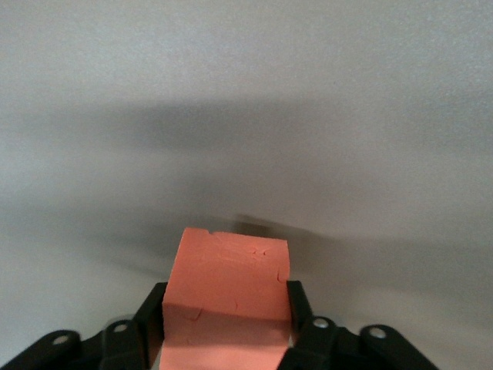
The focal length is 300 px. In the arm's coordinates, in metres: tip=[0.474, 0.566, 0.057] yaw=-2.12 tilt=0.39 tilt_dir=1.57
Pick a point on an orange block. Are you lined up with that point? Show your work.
Orange block: at (226, 312)
Going straight down, the gripper lands at: (228, 294)
Error right in the image ~ 0.010 m
Error up in the image ~ 0.011 m (as if seen from straight overhead; perspective puts the point's pixel below the landing spot)
Image right, in the arm's axes = (cos(yaw), sin(yaw)) = (cos(-2.12), sin(-2.12)) = (-0.522, -0.853)
Image up, in the arm's axes = (-sin(yaw), cos(yaw)) = (0.853, -0.522)
Move = error right * image right + error up * image up = 0.010 * (-0.522, -0.853) + 0.011 * (0.853, -0.522) = (0.004, -0.014) m
New position = tip + move = (0.474, 0.566) + (0.004, -0.014) = (0.478, 0.552) m
Distance to move = sqrt(0.004**2 + (-0.014)**2) = 0.015 m
Lined up (within 0.02 m)? 0.015 < 0.02, so yes
